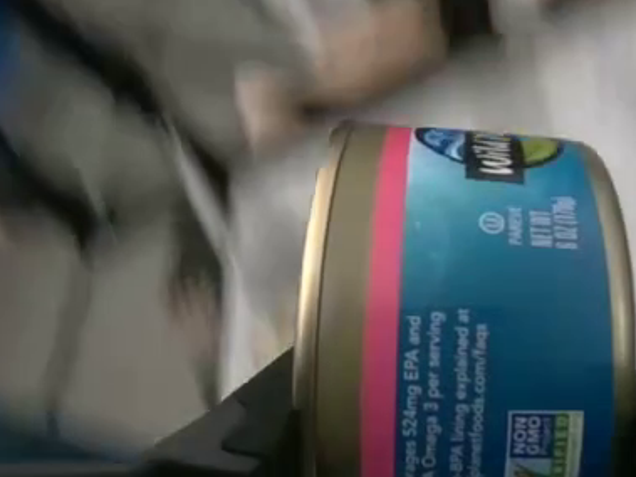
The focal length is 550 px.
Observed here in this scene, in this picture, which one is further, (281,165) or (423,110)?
(281,165)

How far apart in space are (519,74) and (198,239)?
47.5 centimetres

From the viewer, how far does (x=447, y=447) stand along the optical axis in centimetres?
6.7

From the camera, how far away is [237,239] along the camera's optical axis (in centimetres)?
73.2

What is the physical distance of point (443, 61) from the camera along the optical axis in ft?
2.225

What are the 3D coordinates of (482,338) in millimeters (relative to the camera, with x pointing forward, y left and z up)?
(67, -21, -13)

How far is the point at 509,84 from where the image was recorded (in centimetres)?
59.5

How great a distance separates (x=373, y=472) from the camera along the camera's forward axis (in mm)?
69

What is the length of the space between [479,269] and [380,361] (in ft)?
0.059

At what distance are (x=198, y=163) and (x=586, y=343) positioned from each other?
67.6cm

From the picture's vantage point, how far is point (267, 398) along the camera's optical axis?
7.4 cm

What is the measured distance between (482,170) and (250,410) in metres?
0.048

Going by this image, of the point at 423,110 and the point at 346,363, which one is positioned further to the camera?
the point at 423,110

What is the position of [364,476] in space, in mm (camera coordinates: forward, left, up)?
(69, -6, -31)

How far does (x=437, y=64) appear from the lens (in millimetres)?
682

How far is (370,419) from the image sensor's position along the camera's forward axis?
6.8 centimetres
